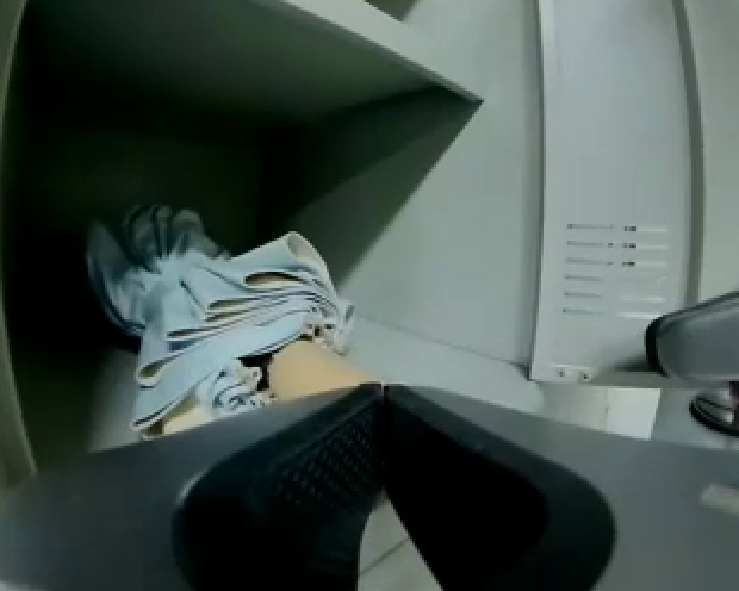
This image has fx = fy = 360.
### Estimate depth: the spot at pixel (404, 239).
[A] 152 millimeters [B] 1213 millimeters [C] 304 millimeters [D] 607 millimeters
[C]

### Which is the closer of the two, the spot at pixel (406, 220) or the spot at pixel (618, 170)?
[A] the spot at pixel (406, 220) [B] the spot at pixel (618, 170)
[B]

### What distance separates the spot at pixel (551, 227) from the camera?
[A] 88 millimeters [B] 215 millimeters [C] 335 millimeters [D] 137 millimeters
[B]

